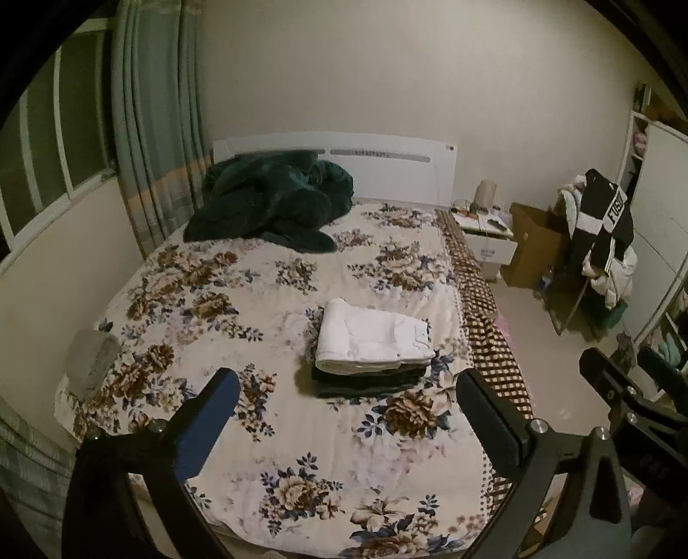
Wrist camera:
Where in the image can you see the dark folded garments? x=370, y=383
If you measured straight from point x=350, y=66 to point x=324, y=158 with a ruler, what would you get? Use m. ~0.74 m
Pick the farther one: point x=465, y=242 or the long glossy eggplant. not found
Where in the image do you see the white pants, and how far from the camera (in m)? x=373, y=340, 0.66 m
